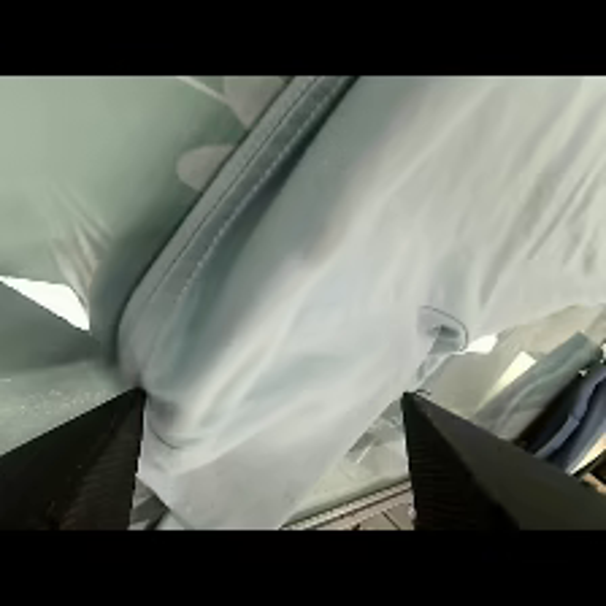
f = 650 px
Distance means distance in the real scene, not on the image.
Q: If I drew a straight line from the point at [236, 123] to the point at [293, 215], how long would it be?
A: About 30 millimeters
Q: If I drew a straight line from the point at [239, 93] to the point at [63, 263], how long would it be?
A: About 55 millimeters
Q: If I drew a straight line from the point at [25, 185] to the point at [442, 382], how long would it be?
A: About 325 millimeters
